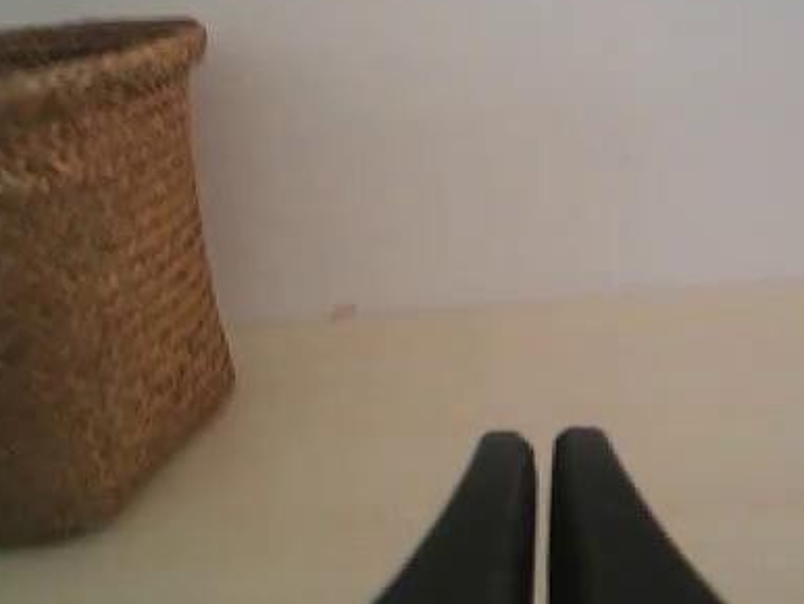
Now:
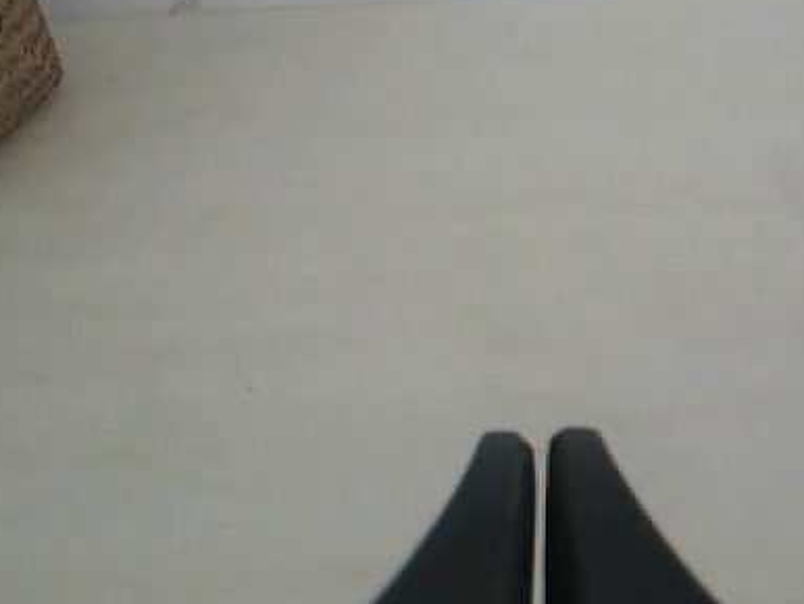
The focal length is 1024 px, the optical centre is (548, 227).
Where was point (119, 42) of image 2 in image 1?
[285, 348]
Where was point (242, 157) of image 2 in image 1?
[391, 462]
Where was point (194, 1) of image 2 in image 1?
[352, 307]
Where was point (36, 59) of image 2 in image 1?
[216, 371]
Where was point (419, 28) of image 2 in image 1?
[553, 329]
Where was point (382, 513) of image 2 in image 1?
out of view
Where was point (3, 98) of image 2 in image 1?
[185, 410]
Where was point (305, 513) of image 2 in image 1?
out of view
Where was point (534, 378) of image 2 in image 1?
out of view
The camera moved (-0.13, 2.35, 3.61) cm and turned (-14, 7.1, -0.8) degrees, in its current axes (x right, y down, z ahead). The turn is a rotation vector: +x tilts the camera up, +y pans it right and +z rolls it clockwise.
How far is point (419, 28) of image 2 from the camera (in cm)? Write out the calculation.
Same point in image 1: (553, 329)
Lens distortion: small
Without the rotation = (553, 329) rotated by (14, -7.1, 0.8) degrees = (425, 76)
Disparity in y = 76 - 28 = 48 px
Pixels from centre = 76 - 227 = -151 px
Depth = (focal length * move down - pixels from centre * move ahead) / disparity = (1024 * 2.35 - (-151) * 3.61) / 48 = (2406.4 - (-545.11)) / 48 = 2951.51 / 48 = 61.5 cm
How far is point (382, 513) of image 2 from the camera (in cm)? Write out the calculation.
Same point in image 1: out of view, so can't triangulate
Depth: about 32.0 cm
